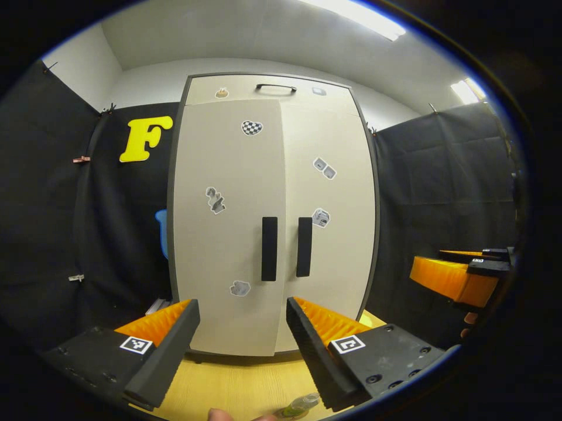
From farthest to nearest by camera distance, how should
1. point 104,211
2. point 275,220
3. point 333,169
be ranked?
point 104,211, point 333,169, point 275,220

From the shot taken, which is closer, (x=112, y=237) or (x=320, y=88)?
(x=320, y=88)

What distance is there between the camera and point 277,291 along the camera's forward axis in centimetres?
39.1

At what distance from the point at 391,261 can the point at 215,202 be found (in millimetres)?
1111

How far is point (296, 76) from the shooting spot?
0.453m

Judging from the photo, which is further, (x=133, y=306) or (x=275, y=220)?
(x=133, y=306)

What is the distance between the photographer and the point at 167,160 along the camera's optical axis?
84.7cm

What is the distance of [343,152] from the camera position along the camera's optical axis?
445 mm

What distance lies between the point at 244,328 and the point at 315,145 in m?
0.545

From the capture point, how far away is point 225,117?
1.257 feet

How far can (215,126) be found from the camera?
38.0 cm

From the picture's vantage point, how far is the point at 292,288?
400 millimetres

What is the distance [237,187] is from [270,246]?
153 millimetres

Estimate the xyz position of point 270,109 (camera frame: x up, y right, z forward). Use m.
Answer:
(0.280, -0.012, 0.398)

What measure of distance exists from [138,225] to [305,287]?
2.851ft

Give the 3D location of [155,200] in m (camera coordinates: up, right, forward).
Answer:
(0.064, -0.641, 0.806)

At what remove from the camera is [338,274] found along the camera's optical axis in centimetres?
43.3
